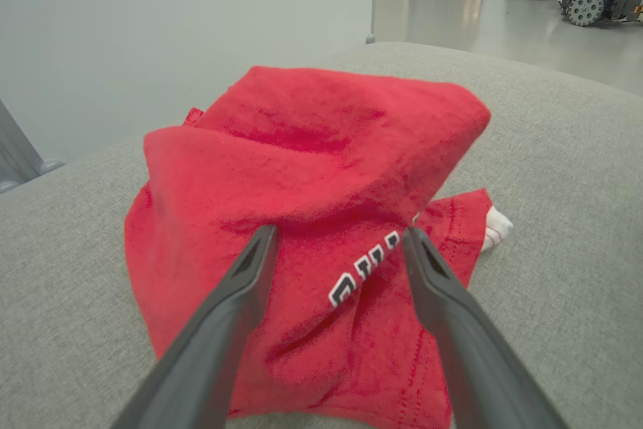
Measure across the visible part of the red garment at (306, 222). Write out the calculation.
Real span ≈ 12.3 cm
Edge pixels: (278, 410), (329, 71)
Span in pixels = √((329 − 278)² + (410 − 71)²) = 343 px
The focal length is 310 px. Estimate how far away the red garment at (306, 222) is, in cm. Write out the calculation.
Distance = focal length × real span ÷ span in pixels = 310 × 12.3 ÷ 343 = 11.1 cm
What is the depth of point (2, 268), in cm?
17.3
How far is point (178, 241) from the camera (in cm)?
11.2
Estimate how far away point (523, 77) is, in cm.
37.4
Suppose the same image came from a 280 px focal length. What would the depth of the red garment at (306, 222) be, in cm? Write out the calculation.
Distance = focal length × real span ÷ span in pixels = 280 × 12.3 ÷ 343 = 10.0 cm
